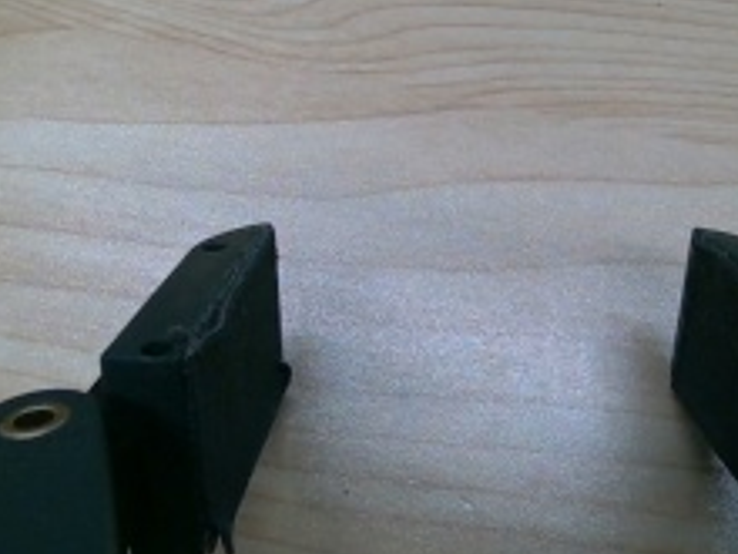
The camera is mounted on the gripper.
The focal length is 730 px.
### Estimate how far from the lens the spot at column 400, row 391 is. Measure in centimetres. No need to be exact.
11 centimeters

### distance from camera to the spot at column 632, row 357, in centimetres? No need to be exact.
11 centimeters

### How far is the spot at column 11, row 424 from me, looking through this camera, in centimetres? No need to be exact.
7 centimeters

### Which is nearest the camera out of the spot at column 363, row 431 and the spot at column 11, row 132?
the spot at column 363, row 431

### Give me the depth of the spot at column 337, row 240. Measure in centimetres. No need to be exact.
12 centimeters

